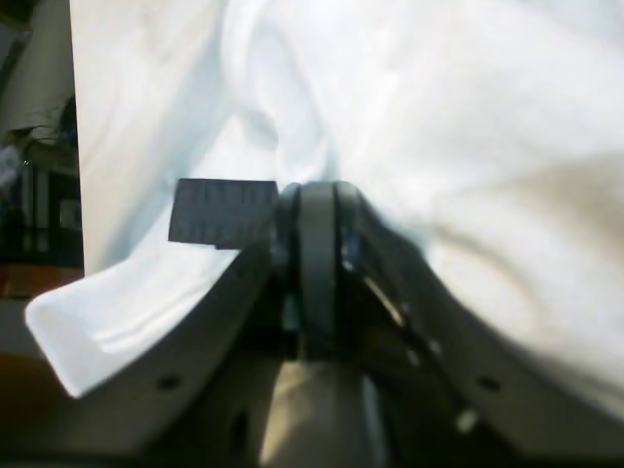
- What's the camera's distance to the surface at x=220, y=354?
A) 10 cm
B) 7 cm
C) 4 cm
- B)
- Range to the surface at x=444, y=403?
A) 6 cm
B) 3 cm
- A)
- How far apart, point to point, are the surface at x=419, y=292 and the surface at x=220, y=354?
A) 7 cm
B) 4 cm
C) 2 cm
D) 1 cm
- B)
